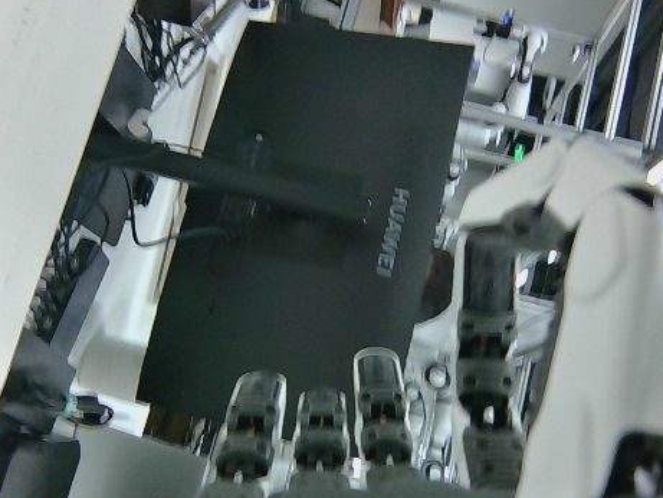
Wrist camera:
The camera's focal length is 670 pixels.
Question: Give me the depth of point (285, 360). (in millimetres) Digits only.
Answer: 799

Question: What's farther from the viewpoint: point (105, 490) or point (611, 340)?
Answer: point (105, 490)

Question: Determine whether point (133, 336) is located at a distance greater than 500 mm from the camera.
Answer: Yes.

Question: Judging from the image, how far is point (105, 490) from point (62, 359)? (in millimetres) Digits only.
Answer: 231

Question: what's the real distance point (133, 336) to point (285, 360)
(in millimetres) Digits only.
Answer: 356

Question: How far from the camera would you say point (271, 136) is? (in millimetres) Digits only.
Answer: 866

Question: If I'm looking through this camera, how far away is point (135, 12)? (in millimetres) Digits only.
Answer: 792

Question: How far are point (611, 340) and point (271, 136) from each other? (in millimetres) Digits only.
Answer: 791

